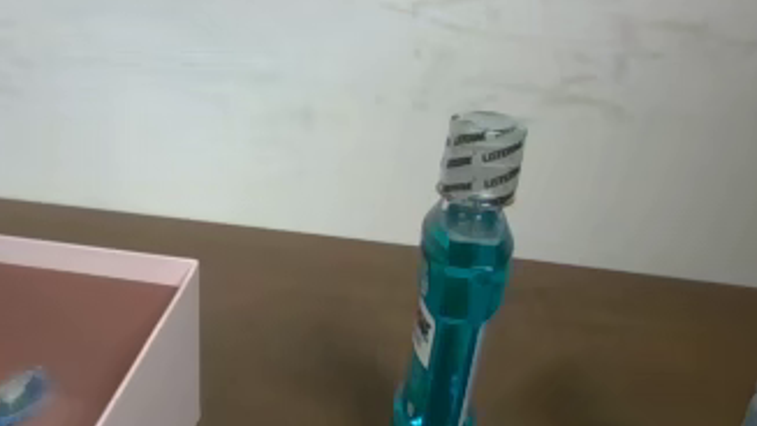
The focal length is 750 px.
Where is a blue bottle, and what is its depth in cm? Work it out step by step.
Position in the image: (464, 232)
Endpoints: (420, 298), (495, 310)
Span in the image = √((495 - 420)² + (310 - 298)²) = 76 px
Real span ≈ 3.2 cm
Distance from the camera = focal length × real span / span in the image = 750 × 3.2 / 76 = 31.6 cm
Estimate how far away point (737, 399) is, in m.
0.464
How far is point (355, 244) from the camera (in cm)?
62.3
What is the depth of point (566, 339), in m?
0.511
